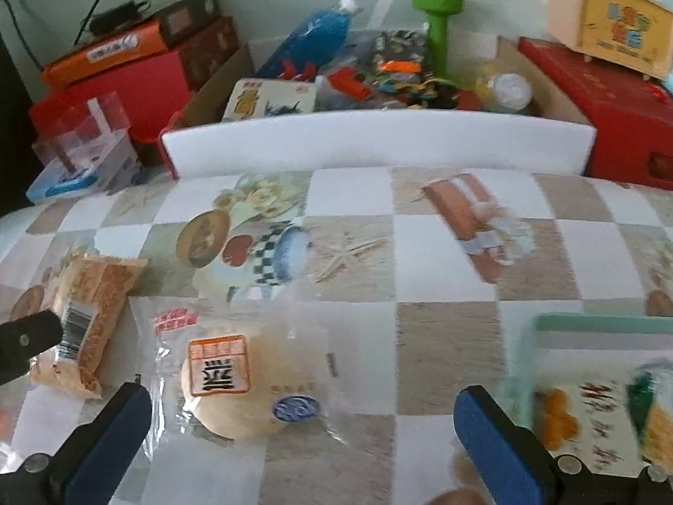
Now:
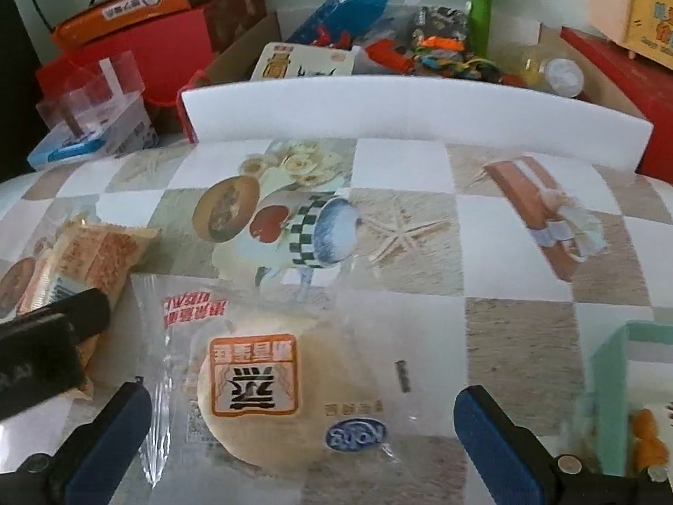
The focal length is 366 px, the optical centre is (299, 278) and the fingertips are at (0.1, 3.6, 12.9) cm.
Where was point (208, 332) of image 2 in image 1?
[188, 337]
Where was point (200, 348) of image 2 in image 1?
[182, 349]
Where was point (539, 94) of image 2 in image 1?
[479, 114]
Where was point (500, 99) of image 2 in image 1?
[442, 123]
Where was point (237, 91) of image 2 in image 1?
[210, 132]
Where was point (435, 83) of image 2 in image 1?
[382, 115]
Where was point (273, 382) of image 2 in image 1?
[232, 370]
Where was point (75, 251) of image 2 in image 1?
[81, 280]
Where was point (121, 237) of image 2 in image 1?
[119, 267]
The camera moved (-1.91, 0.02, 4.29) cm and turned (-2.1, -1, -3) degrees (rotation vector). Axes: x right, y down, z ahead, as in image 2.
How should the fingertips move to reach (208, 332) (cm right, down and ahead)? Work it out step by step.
Same point in image 1: (188, 337)
Lens distortion: too large to triangulate
Depth by eye ≈ 11.3 cm
Right of the camera = (x - centre x) · depth / focal length = (208 - 299) · 11.3 / 366 = -2.8 cm
Down from the camera = (y - centre y) · depth / focal length = (332 - 278) · 11.3 / 366 = 1.7 cm
Offset = (right, down, depth) - fingertips = (-2.8, 1.7, 11.3) - (0.1, 3.6, 12.9) = (-2.9, -1.9, -1.6) cm
Would the fingertips close on that exact spot? no
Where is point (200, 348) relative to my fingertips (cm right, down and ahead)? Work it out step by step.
Same point in image 1: (182, 349)
Lens distortion: small
Corrected for the turn = (182, 349) rotated by (2.1, 1, 3) degrees = (187, 329)
Disparity in y = 329 - 348 = -19 px
Pixels from centre = 329 - 278 = 51 px
Depth = (focal length · move down - pixels from centre · move ahead) / disparity = (366 · 0.02 - 51 · 4.29) / (-19) = (7.32 - 218.79) / (-19) = -211.47 / (-19) = 11.1 cm
Right of the camera = (x - centre x) · depth / focal length = (200 - 299) · 11.1 / 366 = -3.0 cm
Down from the camera = (y - centre y) · depth / focal length = (348 - 278) · 11.1 / 366 = 2.1 cm
Offset = (right, down, depth) - fingertips = (-3.0, 2.1, 11.1) - (0.1, 3.6, 12.9) = (-3.1, -1.5, -1.8) cm
Would the fingertips close on that exact spot? no
